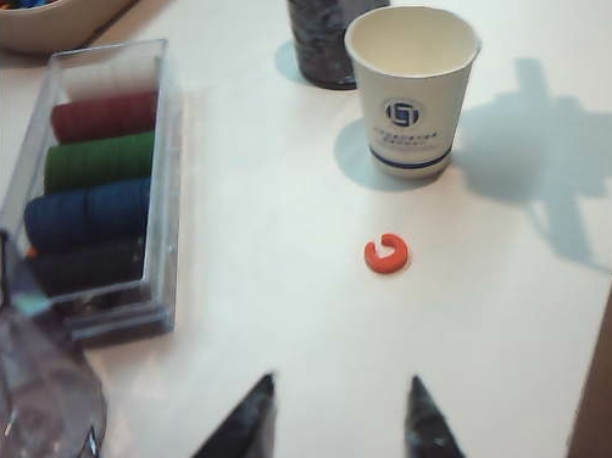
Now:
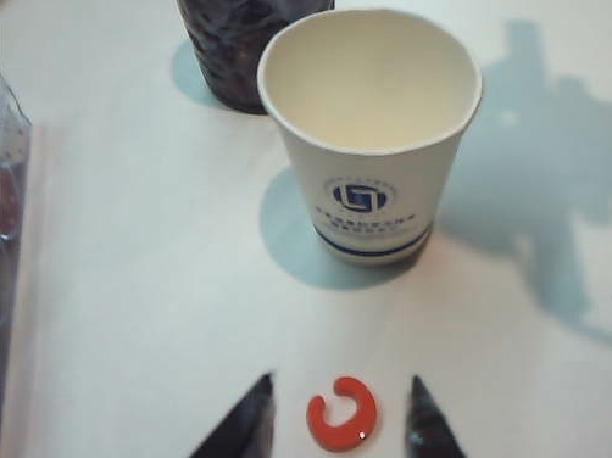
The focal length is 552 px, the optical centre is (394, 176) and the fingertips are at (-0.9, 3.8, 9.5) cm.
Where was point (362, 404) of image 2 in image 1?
[399, 249]
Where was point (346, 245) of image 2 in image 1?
[392, 158]
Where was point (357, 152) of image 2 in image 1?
[402, 76]
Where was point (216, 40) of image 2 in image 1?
[312, 35]
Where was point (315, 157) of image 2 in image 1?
[376, 85]
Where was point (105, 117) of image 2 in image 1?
[231, 88]
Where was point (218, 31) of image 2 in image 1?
[314, 28]
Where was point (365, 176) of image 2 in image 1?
[406, 96]
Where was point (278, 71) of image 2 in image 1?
[358, 36]
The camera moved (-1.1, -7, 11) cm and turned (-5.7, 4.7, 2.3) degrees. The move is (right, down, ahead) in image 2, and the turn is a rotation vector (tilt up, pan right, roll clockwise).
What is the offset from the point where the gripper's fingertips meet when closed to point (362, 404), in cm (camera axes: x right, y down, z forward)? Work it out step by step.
Same point in image 1: (399, 249)
Lens distortion: small
Corrected for the turn = (399, 249) rotated by (5.7, -4.7, -2.3) degrees = (356, 194)
Disparity in y = 194 - 404 = -210 px
Pixels from centre = 194 - 176 = 18 px
Depth = (focal length · move down - pixels from centre · move ahead) / disparity = (552 · (-7) - 18 · 11) / (-210) = (-3864 - 198) / (-210) = -4062 / (-210) = 19.3 cm
Right of the camera = (x - centre x) · depth / focal length = (362 - 394) · 19.3 / 552 = -1.1 cm
Down from the camera = (y - centre y) · depth / focal length = (404 - 176) · 19.3 / 552 = 8.0 cm
From the fingertips = (right, down, depth) - fingertips = (-1.1, 8.0, 19.3) - (-0.9, 3.8, 9.5) = (-0.2, 4.2, 9.8) cm
If I closed now, would that point be between the fingertips? no
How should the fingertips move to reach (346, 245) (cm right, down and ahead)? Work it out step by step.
Same point in image 1: (392, 158)
Lens distortion: small
Corrected for the turn = (392, 158) rotated by (5.7, -4.7, -2.3) degrees = (345, 103)
Disparity in y = 103 - 245 = -142 px
Pixels from centre = 103 - 176 = -73 px
Depth = (focal length · move down - pixels from centre · move ahead) / disparity = (552 · (-7) - (-73) · 11) / (-142) = (-3864 - (-803)) / (-142) = -3061 / (-142) = 21.6 cm
Right of the camera = (x - centre x) · depth / focal length = (346 - 394) · 21.6 / 552 = -1.9 cm
Down from the camera = (y - centre y) · depth / focal length = (245 - 176) · 21.6 / 552 = 2.7 cm
From the fingertips = (right, down, depth) - fingertips = (-1.9, 2.7, 21.6) - (-0.9, 3.8, 9.5) = (-1.0, -1.1, 12.1) cm
If I closed now, would that point be between the fingertips? no
